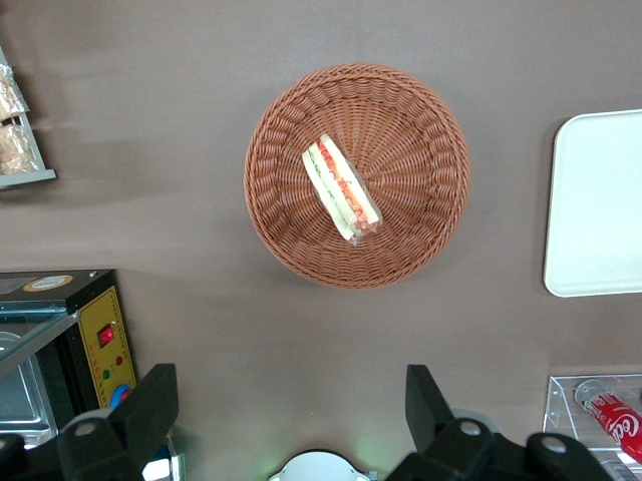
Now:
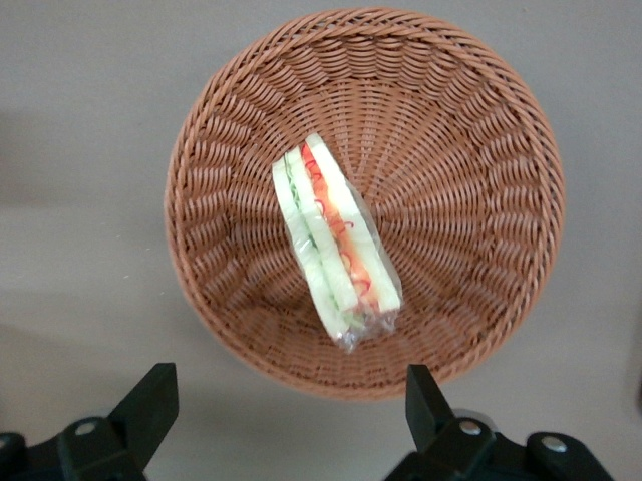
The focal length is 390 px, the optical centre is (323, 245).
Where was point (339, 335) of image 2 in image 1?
[349, 237]
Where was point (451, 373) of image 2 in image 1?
[418, 266]
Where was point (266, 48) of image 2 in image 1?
[295, 90]
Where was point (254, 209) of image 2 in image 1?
[292, 182]
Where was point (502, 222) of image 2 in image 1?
[439, 174]
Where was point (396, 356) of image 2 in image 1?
[386, 261]
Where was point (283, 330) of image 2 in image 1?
[316, 253]
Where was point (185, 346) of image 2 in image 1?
[255, 273]
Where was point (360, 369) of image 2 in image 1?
[365, 271]
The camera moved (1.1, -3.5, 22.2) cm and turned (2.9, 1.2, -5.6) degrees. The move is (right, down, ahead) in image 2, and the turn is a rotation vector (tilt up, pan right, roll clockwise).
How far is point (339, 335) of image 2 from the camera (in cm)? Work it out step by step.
Same point in image 1: (349, 237)
Lens distortion: small
Corrected for the turn = (349, 237) rotated by (-2.9, -1.2, 5.6) degrees = (341, 259)
Shift in y = 259 - 335 = -76 px
Pixels from centre = 259 - 245 = 14 px
Depth = (focal length * move down - pixels from centre * move ahead) / shift = (390 * (-3.5) - 14 * 22.2) / (-76) = (-1365 - 310.8) / (-76) = -1675.8 / (-76) = 22.1 cm
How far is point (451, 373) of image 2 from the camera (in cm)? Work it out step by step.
Same point in image 1: (418, 266)
Lens distortion: small
Corrected for the turn = (418, 266) rotated by (-2.9, -1.2, 5.6) degrees = (406, 294)
Shift in y = 294 - 373 = -79 px
Pixels from centre = 294 - 245 = 49 px
Depth = (focal length * move down - pixels from centre * move ahead) / shift = (390 * (-3.5) - 49 * 22.2) / (-79) = (-1365 - 1087.8) / (-79) = -2452.8 / (-79) = 31.0 cm
